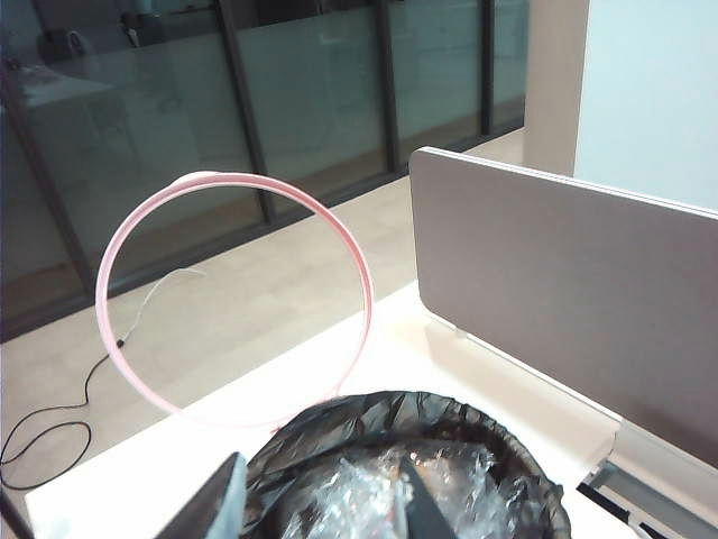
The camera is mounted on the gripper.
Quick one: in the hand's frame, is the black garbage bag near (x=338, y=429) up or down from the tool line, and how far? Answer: down: 24.1 cm
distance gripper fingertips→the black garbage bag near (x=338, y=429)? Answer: ~32.5 cm
